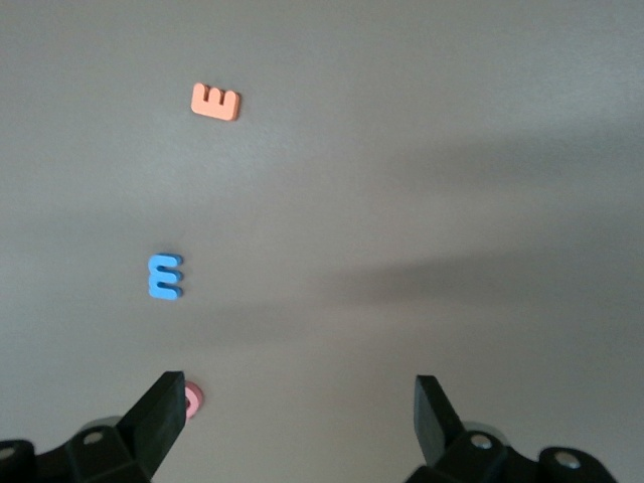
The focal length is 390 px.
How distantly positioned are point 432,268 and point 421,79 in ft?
0.435

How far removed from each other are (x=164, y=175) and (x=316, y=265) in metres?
0.136

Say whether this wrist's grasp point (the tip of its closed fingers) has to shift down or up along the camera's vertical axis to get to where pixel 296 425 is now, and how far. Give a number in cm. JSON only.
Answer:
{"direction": "down", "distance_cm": 9.3}

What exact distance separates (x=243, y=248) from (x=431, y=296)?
14.9 cm

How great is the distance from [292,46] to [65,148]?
0.194m

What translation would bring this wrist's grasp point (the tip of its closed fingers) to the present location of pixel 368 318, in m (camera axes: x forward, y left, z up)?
(0.141, -0.044, 0.005)

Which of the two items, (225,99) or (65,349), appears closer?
(225,99)

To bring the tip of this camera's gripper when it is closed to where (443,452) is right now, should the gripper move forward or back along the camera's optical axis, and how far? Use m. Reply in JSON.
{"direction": "back", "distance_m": 0.050}

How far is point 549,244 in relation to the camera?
0.276 metres

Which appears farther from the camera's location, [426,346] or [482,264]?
[426,346]

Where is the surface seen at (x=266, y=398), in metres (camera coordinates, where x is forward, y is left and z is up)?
(0.334, 0.051, -0.132)

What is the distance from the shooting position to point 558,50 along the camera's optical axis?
0.813 feet

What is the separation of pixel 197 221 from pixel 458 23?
231 millimetres

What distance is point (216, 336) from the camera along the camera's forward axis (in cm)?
32.6

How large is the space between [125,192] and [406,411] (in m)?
0.287

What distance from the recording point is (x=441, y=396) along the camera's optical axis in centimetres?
13.1

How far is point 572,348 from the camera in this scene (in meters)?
0.291

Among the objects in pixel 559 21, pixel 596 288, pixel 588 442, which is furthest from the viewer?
pixel 588 442

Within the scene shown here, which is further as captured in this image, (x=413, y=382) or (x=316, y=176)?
(x=413, y=382)

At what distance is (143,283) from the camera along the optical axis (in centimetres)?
32.3

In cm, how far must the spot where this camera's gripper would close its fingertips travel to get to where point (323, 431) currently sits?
19.7

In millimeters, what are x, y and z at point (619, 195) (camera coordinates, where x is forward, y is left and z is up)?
(263, -200, 34)

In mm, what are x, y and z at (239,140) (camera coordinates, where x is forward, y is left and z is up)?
(286, 63, 77)

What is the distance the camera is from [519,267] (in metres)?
0.282

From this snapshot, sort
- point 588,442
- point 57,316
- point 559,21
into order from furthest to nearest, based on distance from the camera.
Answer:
point 57,316, point 588,442, point 559,21

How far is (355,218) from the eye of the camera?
0.289 meters

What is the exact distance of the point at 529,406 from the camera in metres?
0.306
